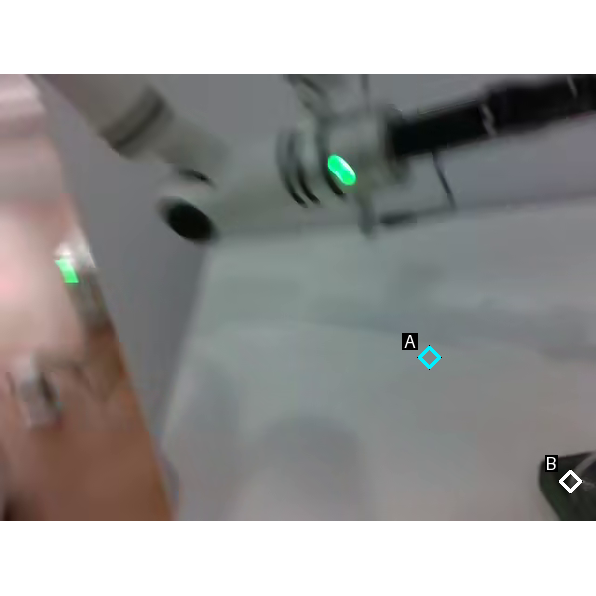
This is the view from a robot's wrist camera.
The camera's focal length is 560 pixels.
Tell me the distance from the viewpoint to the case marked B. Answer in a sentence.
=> From the lens, the case marked B is about 32.2 cm away.
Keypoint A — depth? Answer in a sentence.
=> Judging by eye, keypoint A is 45.2 cm from the camera.
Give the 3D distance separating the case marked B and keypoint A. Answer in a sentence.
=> The distance of the case marked B from keypoint A is about 15.1 cm.
